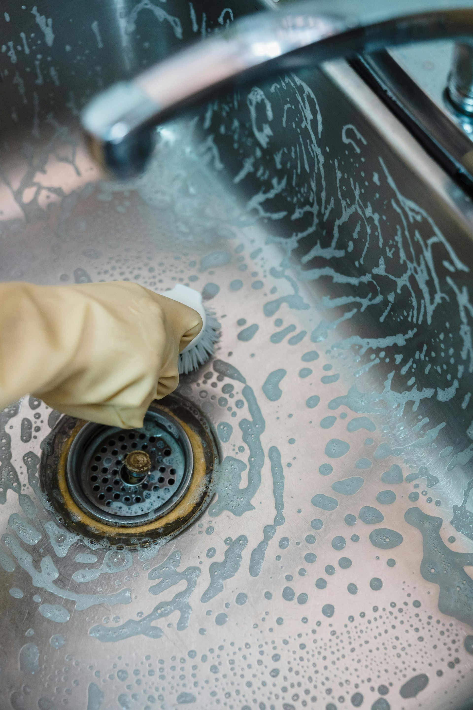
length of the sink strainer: 111 mm
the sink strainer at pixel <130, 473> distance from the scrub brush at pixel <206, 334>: 103 mm
